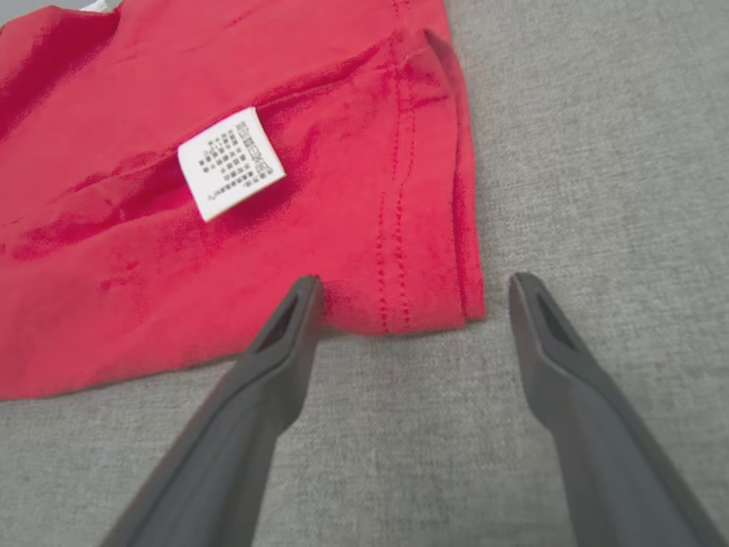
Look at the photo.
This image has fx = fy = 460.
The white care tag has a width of 1.0 in.
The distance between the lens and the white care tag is 4.9 in.
